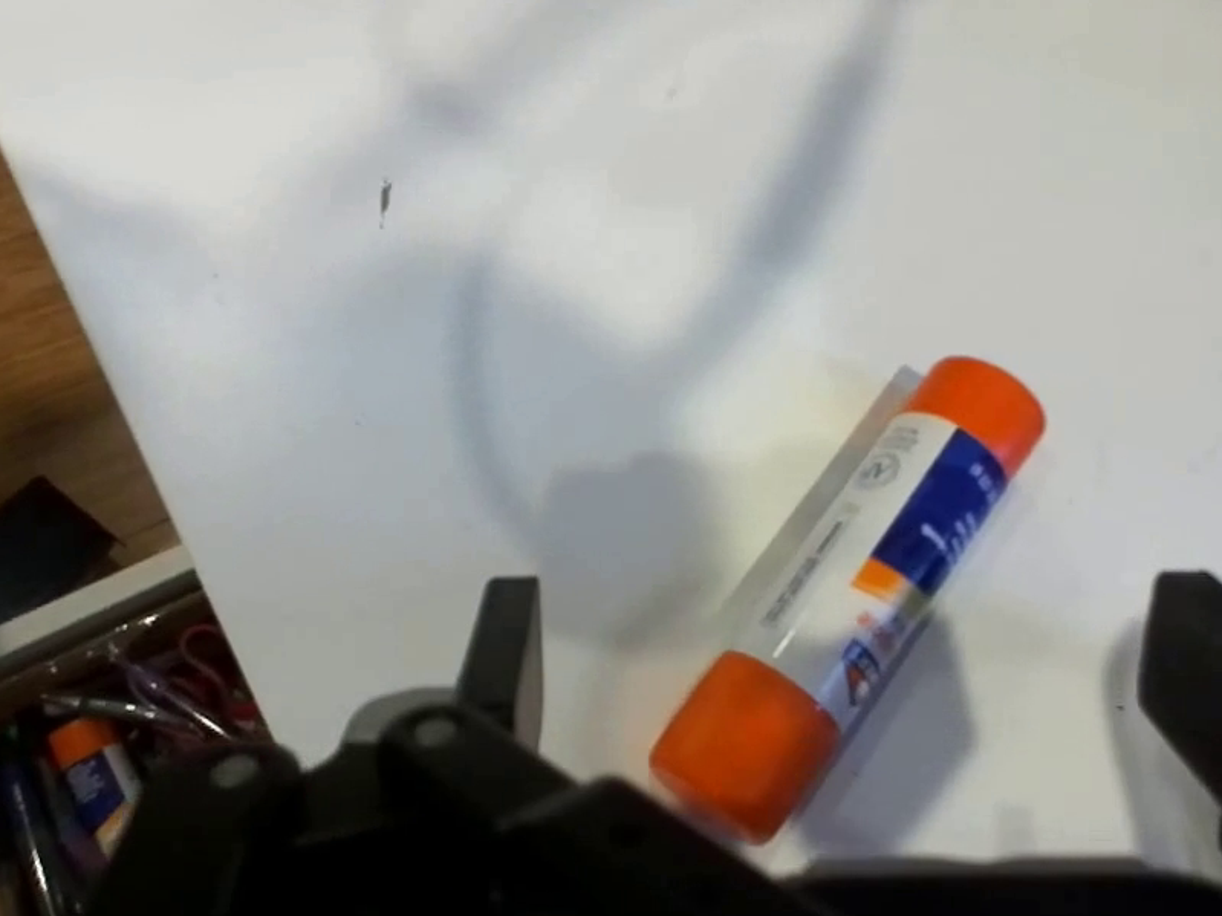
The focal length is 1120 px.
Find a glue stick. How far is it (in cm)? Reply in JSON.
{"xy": [783, 695], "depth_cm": 20.2}
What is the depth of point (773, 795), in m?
0.200
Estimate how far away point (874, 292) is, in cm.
25.7
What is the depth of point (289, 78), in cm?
24.1
